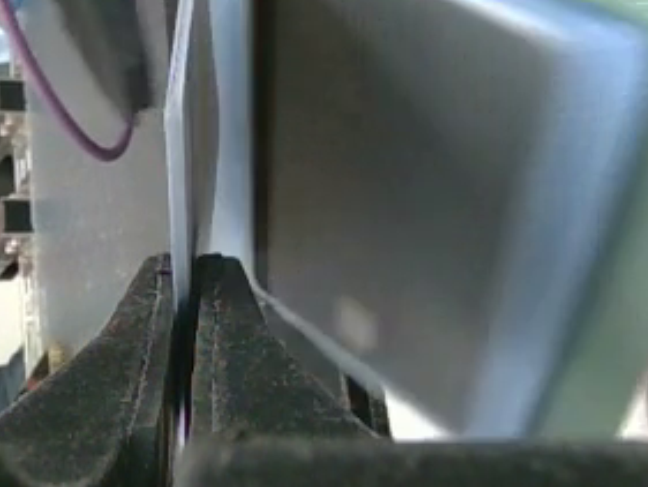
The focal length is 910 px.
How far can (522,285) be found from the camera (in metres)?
0.134

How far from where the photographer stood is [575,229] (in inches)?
4.88

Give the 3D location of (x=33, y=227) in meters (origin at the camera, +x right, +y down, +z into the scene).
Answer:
(-0.259, -0.014, 0.787)

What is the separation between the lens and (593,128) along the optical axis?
0.374 ft

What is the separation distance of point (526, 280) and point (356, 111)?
0.035 metres

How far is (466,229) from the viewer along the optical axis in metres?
0.135

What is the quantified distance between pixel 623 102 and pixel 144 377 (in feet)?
0.212

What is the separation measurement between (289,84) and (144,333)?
0.178 ft

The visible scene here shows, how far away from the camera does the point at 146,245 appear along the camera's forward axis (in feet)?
1.664

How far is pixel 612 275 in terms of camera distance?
12.9 cm

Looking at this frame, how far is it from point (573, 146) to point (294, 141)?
0.049m

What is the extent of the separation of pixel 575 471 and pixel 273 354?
2.72 inches

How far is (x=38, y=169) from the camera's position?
2.547ft

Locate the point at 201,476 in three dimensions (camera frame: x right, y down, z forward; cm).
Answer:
(-0.5, 0.9, 3.4)

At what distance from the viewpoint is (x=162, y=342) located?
106 millimetres

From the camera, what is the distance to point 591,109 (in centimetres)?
11.3

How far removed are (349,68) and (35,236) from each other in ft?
2.307

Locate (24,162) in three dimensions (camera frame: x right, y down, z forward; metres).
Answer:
(-0.287, -0.077, 0.841)
